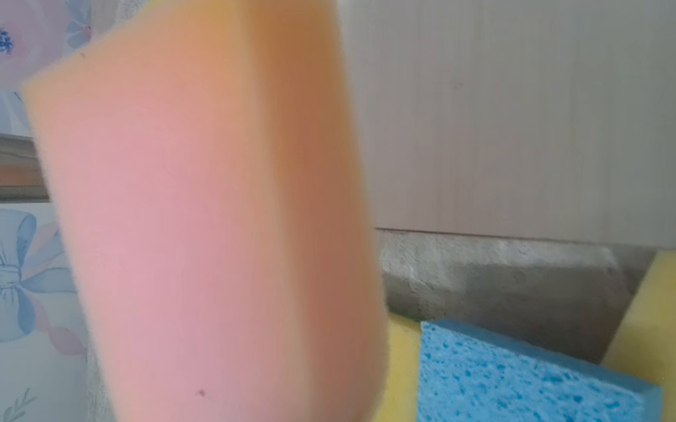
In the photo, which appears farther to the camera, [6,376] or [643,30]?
[6,376]

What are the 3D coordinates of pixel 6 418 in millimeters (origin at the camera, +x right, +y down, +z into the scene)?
(-382, 224, 480)

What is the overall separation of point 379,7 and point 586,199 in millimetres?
90

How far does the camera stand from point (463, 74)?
5.53 inches

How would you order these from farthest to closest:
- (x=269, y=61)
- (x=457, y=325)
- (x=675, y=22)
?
1. (x=457, y=325)
2. (x=675, y=22)
3. (x=269, y=61)

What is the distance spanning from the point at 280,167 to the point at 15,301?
56.4cm

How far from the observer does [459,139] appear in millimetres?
141

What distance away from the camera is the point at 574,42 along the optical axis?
0.399 feet

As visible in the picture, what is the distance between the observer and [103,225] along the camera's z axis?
0.311 ft

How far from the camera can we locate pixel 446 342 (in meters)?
0.183

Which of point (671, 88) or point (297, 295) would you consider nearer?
point (297, 295)

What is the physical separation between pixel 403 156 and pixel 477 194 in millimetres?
28

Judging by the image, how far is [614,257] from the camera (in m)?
0.174

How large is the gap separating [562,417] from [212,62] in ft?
0.479

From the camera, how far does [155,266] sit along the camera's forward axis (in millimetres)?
88

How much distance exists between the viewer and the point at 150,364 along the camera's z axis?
0.096 metres

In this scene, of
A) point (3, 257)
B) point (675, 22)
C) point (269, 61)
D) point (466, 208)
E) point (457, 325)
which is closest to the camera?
point (269, 61)

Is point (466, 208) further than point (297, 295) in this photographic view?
Yes

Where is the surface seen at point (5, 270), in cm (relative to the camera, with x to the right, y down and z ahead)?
(-38.3, 6.4, 47.7)

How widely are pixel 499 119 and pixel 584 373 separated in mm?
79

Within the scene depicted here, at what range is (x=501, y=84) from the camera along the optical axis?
0.133 m

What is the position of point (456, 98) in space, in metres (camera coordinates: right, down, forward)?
(0.035, -0.033, 0.142)

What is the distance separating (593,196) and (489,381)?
79mm
